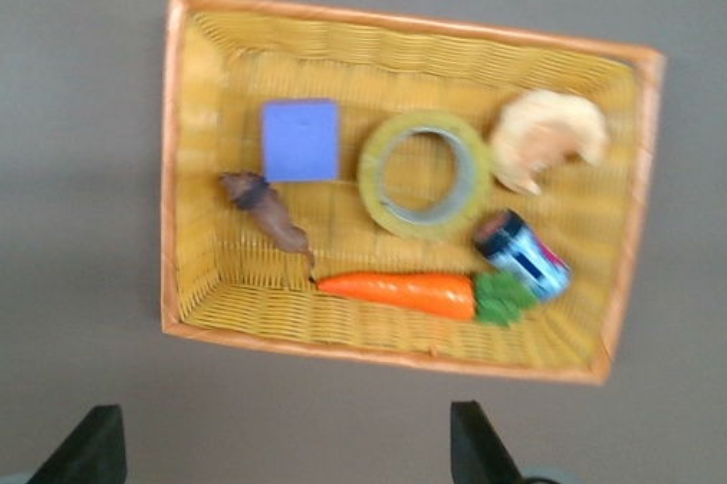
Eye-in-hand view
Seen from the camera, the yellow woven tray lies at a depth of 0.492 m.
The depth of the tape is 0.495 m.
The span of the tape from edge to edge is 0.112 m.
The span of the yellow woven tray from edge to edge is 0.400 m.
